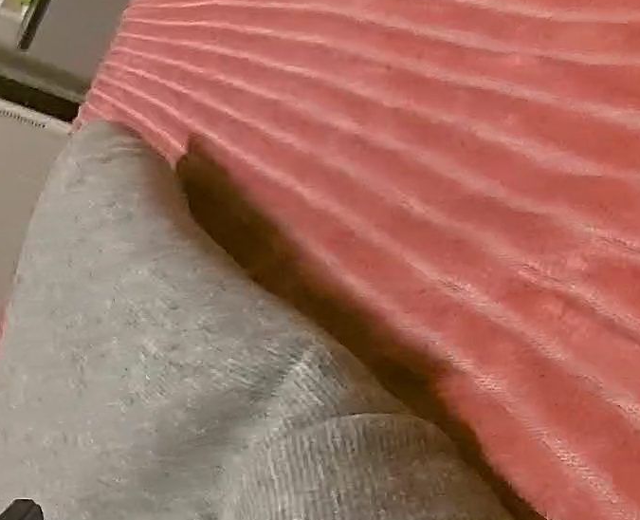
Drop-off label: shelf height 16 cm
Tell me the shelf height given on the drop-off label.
The label gives a shelf height of 16 cm.
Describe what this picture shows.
A grey knit garment with a ribbed edge lies against a ridged, coral-pink plush fabric, with pale surfaces partly visible in the upper left corner.
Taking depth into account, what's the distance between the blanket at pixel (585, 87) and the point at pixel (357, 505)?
The straight-line distance between the blanket at pixel (585, 87) and the point at pixel (357, 505) is 9.6 cm.
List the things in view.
Grey garment, ridged coral-pink fabric, pale surfaces at upper left, small dark tip at lower left
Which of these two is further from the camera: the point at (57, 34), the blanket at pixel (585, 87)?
Measured from the camera, the farther of the point at (57, 34) and the blanket at pixel (585, 87) is the point at (57, 34).
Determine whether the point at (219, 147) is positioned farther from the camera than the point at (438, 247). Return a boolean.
true
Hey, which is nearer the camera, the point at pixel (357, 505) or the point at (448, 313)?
Of the point at (448, 313) and the point at pixel (357, 505), the one nearer the lens is the point at pixel (357, 505).
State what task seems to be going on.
The gripper seems to be handling a grey piece of clothing, though the exact task isn't clear.
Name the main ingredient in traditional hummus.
Chickpeas
